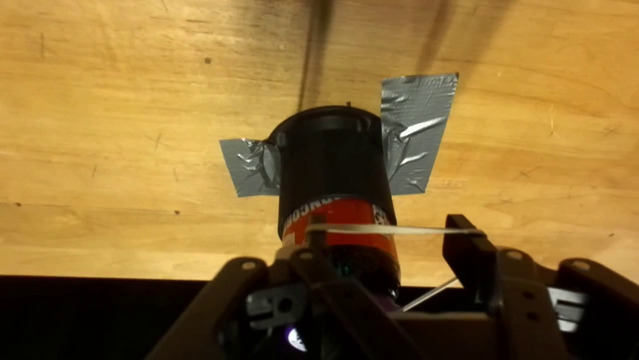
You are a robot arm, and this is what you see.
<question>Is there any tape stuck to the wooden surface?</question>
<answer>Yes, there are pieces of silver tape stuck to the wood.</answer>
<question>Which has the larger depth value, pixel (271,306) or pixel (326,79)? Answer in JSON.</question>
<answer>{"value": "pixel (326,79)"}</answer>
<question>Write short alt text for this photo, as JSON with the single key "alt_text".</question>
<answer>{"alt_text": "Looking down past a robot gripper at a dark cylindrical object with a red label in a black holder taped to a wooden surface."}</answer>
<question>the depth at pixel (166,190)? (in mm) A rough figure will do. Answer in JSON.</question>
<answer>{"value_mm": 315}</answer>
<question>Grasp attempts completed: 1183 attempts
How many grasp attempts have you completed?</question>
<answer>You have completed 1183 grasp attempts.</answer>
<question>Compared with pixel (251,130), is the orange-labelled bottle located at (349,213) farther from the camera? Answer in JSON.</question>
<answer>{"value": false}</answer>
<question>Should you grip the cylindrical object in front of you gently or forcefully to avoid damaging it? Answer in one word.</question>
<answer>Gently</answer>
